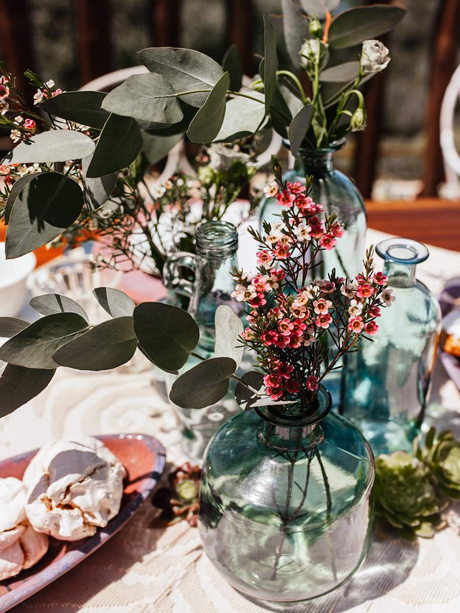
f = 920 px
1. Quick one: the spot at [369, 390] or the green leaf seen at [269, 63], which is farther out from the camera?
The spot at [369, 390]
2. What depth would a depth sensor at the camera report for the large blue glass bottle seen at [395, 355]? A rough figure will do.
~67 cm
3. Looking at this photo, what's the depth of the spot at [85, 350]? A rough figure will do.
~53 cm
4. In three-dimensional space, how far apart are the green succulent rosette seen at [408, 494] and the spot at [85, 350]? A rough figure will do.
~26 cm
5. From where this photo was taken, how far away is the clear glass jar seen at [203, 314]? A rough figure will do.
~66 cm
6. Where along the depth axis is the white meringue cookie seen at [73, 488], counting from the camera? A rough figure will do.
~61 cm
